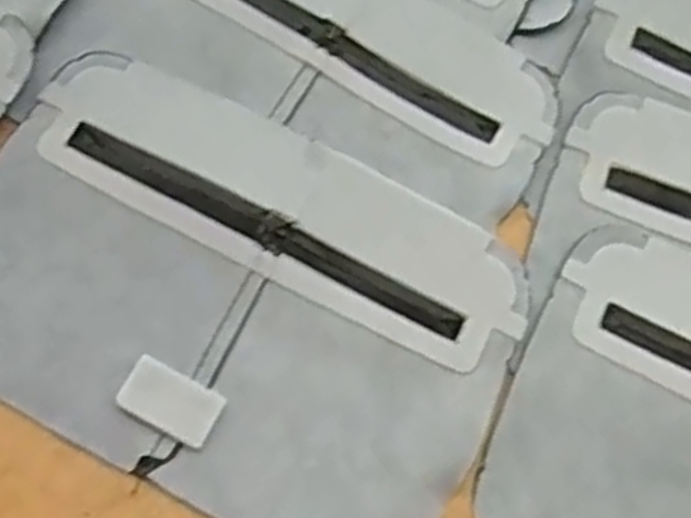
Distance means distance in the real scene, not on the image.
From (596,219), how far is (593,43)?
7.4 cm

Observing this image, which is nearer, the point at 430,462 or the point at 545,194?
the point at 430,462

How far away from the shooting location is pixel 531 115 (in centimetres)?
34.7

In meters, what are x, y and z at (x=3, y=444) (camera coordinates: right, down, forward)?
(-0.112, 0.061, 0.287)

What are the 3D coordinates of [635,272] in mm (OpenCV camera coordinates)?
(106, 5, 335)

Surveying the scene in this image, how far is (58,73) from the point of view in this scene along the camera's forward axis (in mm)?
322

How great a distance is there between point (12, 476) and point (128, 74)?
14.8cm

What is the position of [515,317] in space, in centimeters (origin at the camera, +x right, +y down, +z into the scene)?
(6.0, 2.0, 32.2)

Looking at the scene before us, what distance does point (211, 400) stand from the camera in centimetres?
29.8

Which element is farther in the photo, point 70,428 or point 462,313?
point 462,313

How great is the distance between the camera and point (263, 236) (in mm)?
316

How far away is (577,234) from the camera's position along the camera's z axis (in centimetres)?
33.8

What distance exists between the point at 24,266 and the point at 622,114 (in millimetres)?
232

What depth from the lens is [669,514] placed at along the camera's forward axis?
12.28 inches

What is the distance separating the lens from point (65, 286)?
30.5 cm

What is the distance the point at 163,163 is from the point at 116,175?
0.02 meters

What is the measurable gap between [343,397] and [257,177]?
0.08 metres

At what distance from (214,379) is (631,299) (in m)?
0.15

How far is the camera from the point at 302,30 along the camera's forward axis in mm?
343

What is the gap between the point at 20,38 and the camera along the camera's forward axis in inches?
12.56
